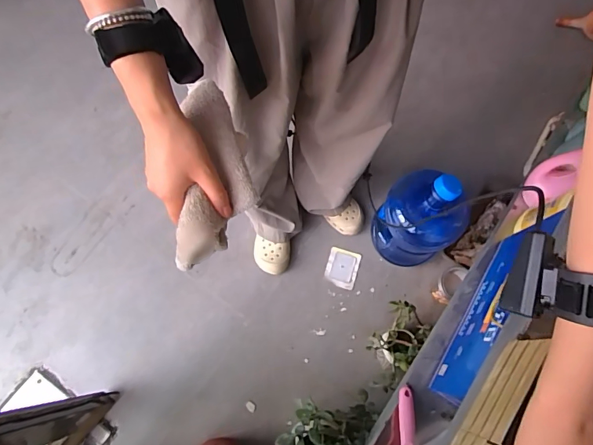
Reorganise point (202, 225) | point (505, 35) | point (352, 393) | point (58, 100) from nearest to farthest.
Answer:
point (202, 225)
point (352, 393)
point (58, 100)
point (505, 35)

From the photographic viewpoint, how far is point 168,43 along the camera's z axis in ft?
1.261

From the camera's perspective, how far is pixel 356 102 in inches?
27.69

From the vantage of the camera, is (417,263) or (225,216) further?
(417,263)

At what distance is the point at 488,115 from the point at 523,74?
22.9 centimetres

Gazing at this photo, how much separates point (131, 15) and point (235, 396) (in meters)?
0.966

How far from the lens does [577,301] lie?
27.7 cm

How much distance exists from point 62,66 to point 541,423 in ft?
5.201

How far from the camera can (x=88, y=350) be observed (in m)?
1.099

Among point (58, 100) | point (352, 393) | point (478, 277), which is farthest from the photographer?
point (58, 100)

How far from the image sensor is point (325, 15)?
1.723ft

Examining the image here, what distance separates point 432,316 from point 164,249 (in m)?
0.812

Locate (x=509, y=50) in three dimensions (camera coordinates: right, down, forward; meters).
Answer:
(0.773, -0.623, 1.465)

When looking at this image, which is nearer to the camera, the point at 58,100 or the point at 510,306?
the point at 510,306

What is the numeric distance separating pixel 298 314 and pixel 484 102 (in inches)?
38.54

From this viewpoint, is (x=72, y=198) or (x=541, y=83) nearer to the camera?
(x=72, y=198)

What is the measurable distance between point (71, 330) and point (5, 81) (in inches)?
34.83

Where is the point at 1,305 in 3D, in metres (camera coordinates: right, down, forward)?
(-0.823, 0.232, 1.135)

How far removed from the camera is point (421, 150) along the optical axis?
131.9 cm

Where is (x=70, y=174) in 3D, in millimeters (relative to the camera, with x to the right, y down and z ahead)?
(-688, -147, 1236)

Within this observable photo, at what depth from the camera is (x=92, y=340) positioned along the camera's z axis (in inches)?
43.67

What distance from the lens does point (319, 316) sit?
1130 mm

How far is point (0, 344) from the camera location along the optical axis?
1099 mm
